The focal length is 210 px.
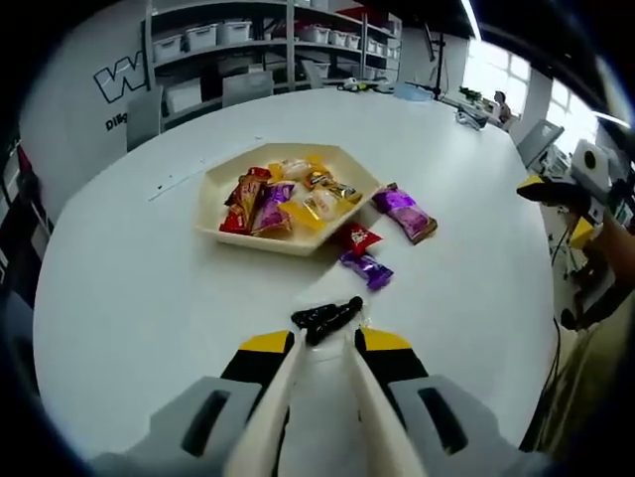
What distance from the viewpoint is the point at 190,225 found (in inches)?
8.73

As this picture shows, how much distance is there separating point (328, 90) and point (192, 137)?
86.6cm

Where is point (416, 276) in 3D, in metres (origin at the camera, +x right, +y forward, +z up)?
(0.087, 0.177, -0.035)

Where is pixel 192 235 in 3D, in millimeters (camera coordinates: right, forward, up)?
(-149, 210, 4)

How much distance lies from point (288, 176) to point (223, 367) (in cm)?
22.5

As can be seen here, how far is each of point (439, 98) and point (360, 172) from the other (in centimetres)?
202.9

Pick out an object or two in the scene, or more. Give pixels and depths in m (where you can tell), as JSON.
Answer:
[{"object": "cream hexagonal tray", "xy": [212, 186], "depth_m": 0.245}, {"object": "round white table", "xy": [129, 298]}, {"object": "longer purple bar", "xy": [405, 213], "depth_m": 0.211}, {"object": "small purple candy", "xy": [367, 269], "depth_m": 0.172}, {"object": "red packet", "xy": [357, 238], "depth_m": 0.184}]

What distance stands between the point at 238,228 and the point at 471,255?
24.9 cm

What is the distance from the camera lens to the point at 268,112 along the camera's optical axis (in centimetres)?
59.3

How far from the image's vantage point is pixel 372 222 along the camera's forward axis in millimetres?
225

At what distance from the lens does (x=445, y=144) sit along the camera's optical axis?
437mm

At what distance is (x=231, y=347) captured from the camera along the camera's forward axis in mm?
132

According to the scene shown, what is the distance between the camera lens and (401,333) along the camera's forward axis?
141 millimetres

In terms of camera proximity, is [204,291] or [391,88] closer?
[204,291]

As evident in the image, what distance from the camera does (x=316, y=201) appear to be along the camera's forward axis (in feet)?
0.663

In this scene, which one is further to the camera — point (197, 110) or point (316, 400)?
point (197, 110)

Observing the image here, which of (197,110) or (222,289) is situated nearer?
(222,289)

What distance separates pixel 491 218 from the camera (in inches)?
9.37
